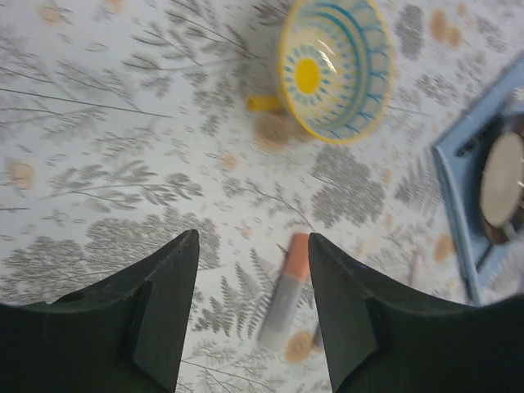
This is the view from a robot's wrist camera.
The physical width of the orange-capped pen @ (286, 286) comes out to 3cm.
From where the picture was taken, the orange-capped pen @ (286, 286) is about 31cm away.
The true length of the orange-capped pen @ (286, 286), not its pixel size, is 13cm.
